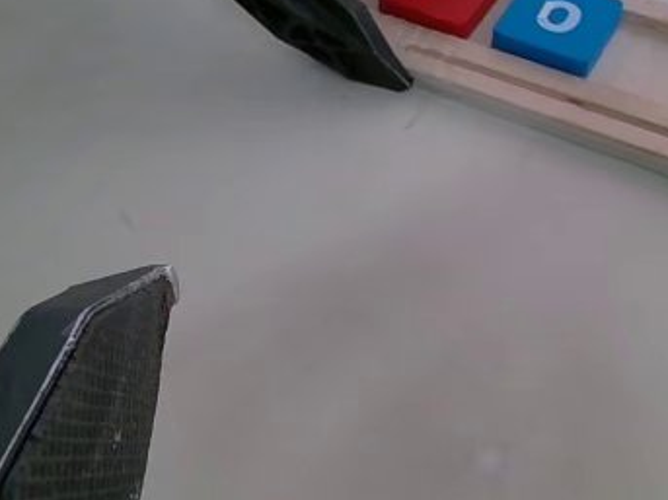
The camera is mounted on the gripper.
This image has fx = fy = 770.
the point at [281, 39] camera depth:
244mm
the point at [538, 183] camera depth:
214mm
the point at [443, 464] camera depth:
172mm
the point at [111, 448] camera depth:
79mm
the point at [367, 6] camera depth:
257mm
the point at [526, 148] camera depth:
222mm
